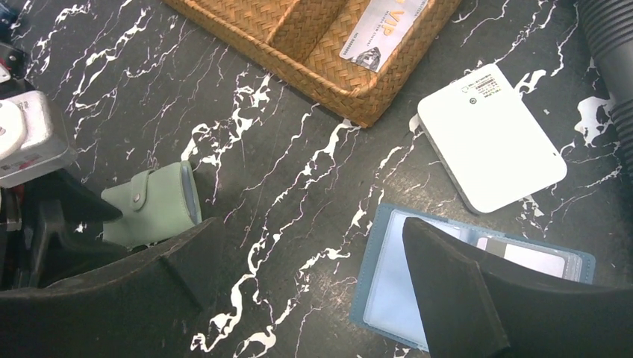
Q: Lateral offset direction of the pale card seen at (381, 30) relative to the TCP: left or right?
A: Right
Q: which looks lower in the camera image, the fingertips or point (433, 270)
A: Point (433, 270)
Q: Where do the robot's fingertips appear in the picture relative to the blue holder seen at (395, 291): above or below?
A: Above
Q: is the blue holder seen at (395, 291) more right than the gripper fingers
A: Yes
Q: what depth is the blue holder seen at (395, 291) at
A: 25.3 centimetres
